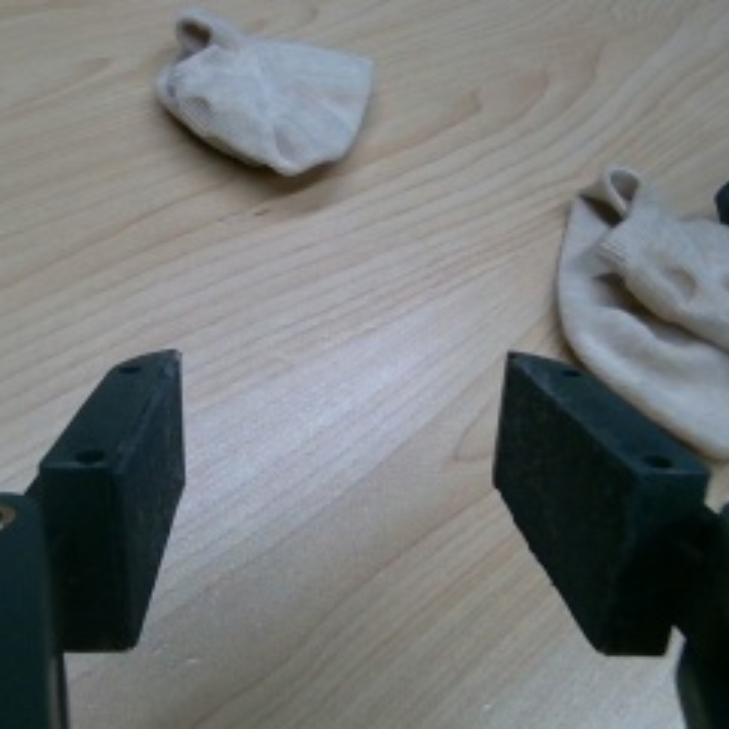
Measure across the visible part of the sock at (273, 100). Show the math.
Physical span ≈ 7.4 cm
Opposite edges: (166, 69), (359, 126)
Apparent span = √((359 − 166)² + (126 − 69)²) = 201 px
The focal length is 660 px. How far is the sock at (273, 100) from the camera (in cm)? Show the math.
Distance = focal length × physical span / apparent span = 660 × 7.4 / 201 = 24.3 cm
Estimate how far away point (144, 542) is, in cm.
8.2
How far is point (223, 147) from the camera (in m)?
0.232
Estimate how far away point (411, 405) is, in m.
0.183
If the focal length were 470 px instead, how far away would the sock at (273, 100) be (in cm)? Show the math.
Distance = focal length × physical span / apparent span = 470 × 7.4 / 201 = 17.3 cm
